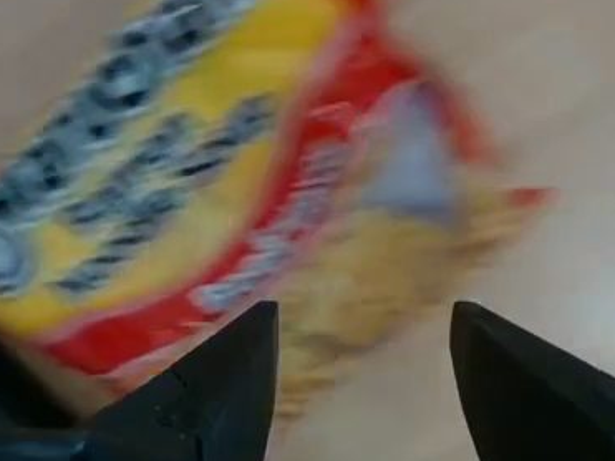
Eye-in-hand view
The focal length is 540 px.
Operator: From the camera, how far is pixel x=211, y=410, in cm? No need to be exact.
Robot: 6 cm.
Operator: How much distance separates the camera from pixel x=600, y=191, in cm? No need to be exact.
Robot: 16 cm, roughly.
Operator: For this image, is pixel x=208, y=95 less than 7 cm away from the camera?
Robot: No
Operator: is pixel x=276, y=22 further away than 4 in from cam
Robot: Yes
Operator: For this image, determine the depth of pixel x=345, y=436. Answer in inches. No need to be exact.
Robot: 8 in or so.
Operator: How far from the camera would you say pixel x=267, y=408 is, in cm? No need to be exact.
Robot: The camera is 9 cm from pixel x=267, y=408.
